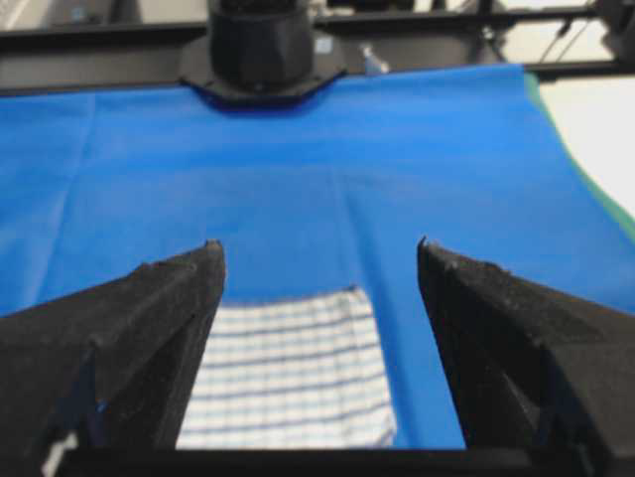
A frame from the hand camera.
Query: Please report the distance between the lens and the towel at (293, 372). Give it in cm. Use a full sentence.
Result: The distance between the lens and the towel at (293, 372) is 45.3 centimeters.
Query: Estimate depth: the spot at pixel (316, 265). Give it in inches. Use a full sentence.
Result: In this image, the depth of the spot at pixel (316, 265) is roughly 21.2 inches.
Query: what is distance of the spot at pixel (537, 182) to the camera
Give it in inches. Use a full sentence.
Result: Looking through the camera, the spot at pixel (537, 182) is about 24.1 inches away.
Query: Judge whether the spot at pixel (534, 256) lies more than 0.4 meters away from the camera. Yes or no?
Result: Yes
